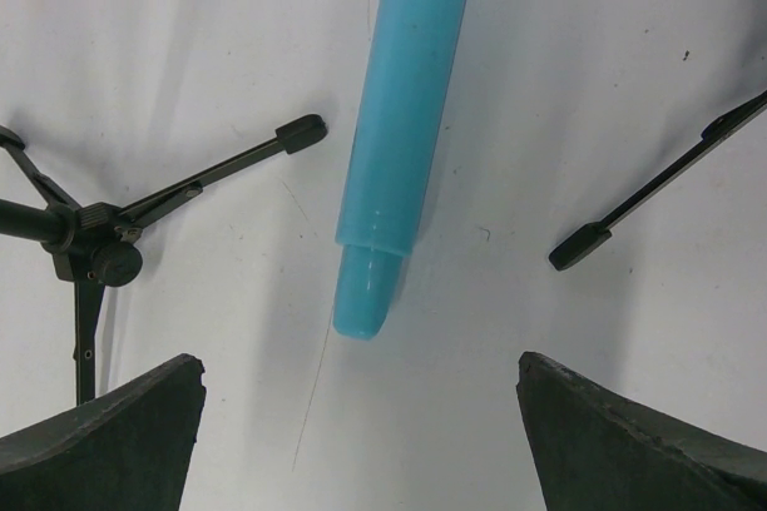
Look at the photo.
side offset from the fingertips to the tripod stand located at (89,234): 12.4 centimetres to the left
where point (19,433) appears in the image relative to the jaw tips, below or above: below
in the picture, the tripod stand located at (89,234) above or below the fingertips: above
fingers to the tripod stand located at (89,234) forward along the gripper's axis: 9.8 centimetres
